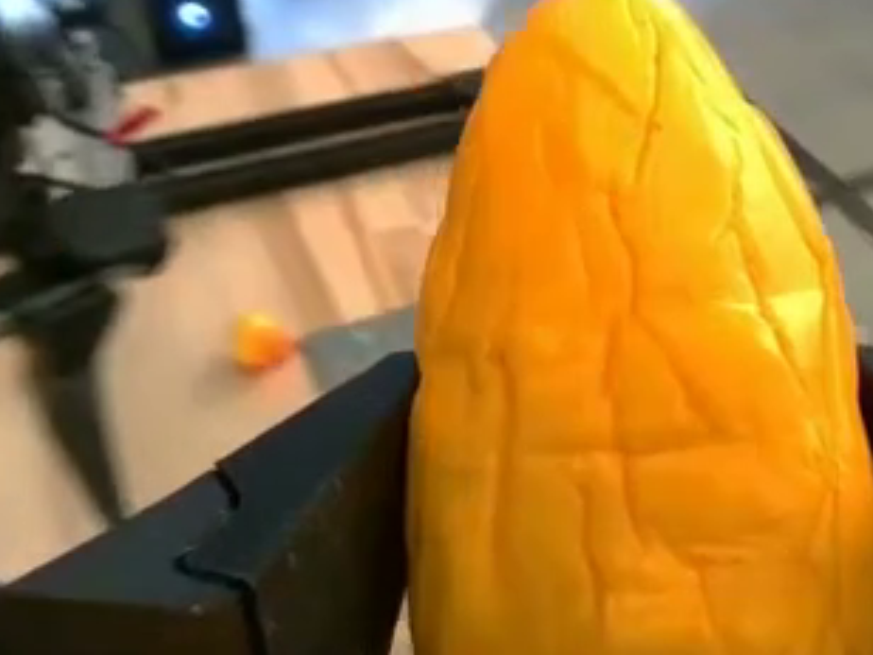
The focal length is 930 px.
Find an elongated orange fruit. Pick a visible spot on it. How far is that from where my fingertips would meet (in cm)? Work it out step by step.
Where the fingertips would meet: at (658, 400), depth ≈ 10.9 cm
Elongated orange fruit: at (659, 571), depth ≈ 7.4 cm
Forward = object depth − fingertip depth = 7.4 − 10.9 = -3.5 cm
Right of the fingertips ≈ -0.3 cm
Down from the fingertips ≈ 0.8 cm
Distance = √(forward² + right² + down²) = √((-3.5)² + (-0.3)² + 0.8²) = 3.6 cm
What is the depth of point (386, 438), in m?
0.086
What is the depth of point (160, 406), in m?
0.508
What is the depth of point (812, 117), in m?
2.336
